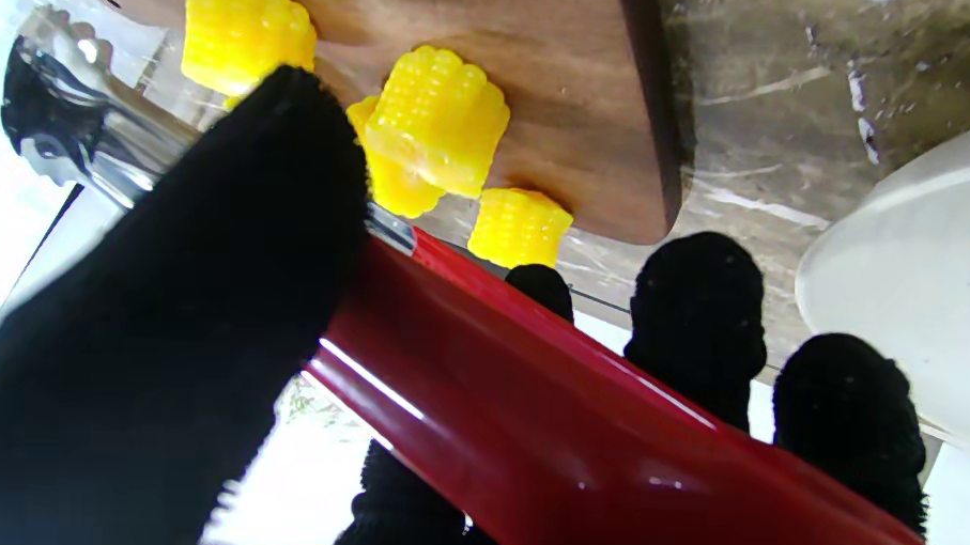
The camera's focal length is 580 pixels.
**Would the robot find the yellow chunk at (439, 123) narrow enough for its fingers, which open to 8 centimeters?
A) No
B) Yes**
B) Yes

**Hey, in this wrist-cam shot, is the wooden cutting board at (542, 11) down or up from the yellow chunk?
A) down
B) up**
B) up

